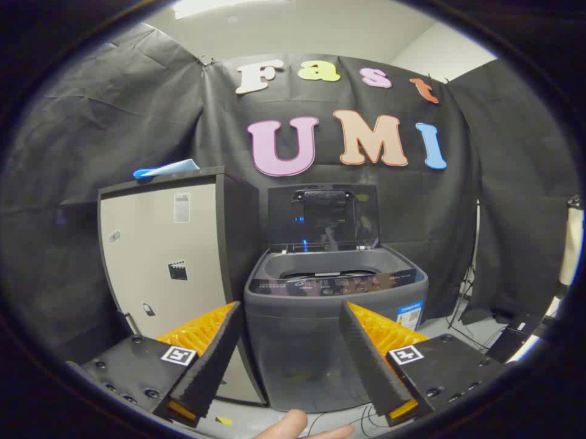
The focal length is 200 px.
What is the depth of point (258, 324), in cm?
31.6
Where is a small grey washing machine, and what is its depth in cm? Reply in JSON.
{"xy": [325, 266], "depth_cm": 56.7}
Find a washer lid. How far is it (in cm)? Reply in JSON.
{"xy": [322, 214], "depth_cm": 59.2}
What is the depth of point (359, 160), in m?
0.747
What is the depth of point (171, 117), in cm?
55.2
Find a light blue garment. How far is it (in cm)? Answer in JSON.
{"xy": [186, 165], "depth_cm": 32.8}
